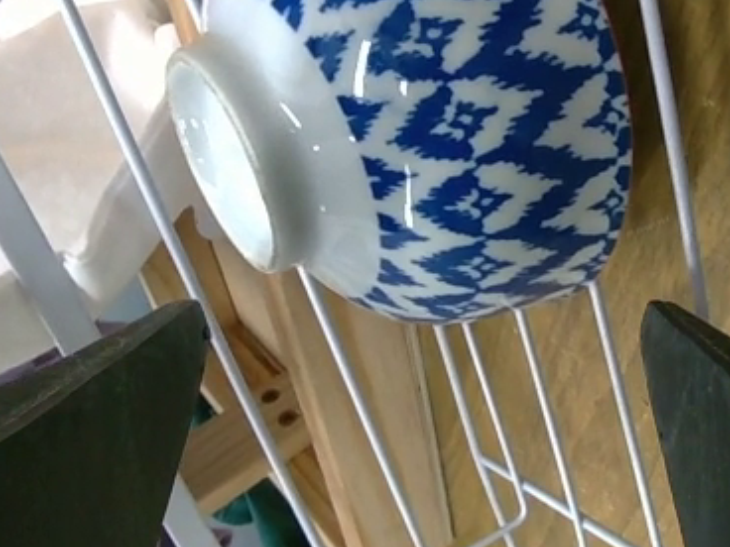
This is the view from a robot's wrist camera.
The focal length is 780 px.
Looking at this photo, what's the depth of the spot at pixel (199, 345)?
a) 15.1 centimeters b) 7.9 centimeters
a)
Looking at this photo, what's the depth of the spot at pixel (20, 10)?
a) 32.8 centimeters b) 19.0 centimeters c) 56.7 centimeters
a)
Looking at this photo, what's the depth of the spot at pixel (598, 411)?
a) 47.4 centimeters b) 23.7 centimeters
b)
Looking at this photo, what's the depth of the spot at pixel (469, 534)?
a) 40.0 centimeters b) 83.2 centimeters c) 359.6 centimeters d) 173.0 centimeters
a)
